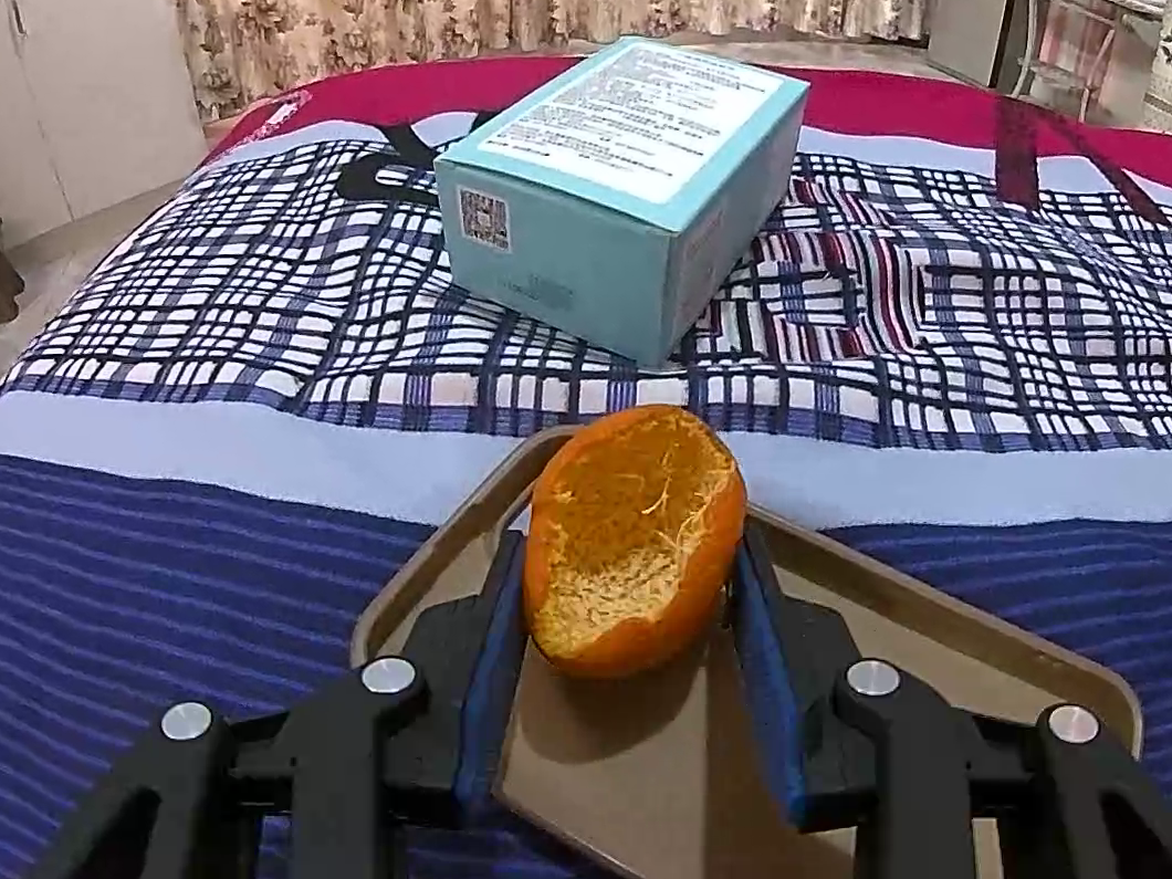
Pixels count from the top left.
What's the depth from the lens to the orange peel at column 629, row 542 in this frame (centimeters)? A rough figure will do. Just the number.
10
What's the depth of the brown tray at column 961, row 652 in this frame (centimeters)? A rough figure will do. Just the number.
12
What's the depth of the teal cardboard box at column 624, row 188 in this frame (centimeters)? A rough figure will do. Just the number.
16
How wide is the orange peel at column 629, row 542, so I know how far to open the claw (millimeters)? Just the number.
33
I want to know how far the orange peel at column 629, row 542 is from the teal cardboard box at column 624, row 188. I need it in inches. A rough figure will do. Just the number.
3
